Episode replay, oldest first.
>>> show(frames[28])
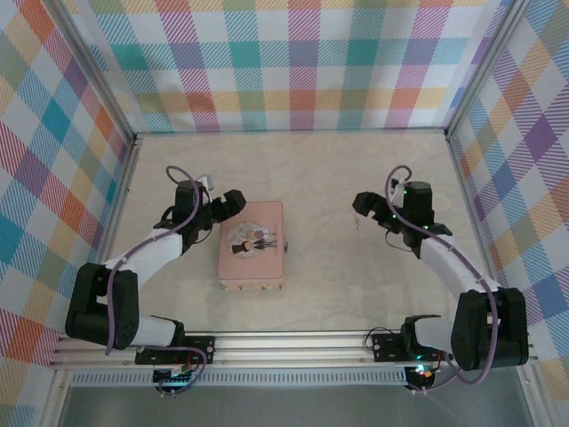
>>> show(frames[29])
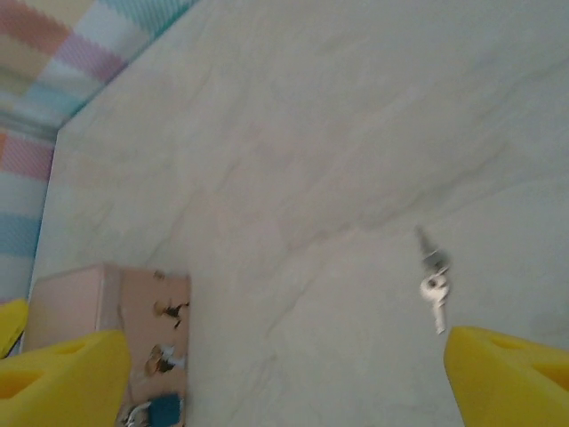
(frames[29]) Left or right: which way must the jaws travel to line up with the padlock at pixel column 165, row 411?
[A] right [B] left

[B]

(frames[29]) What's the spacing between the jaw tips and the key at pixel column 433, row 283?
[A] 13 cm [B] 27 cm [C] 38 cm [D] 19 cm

[A]

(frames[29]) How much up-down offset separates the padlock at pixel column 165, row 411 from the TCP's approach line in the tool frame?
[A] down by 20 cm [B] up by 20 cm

[A]

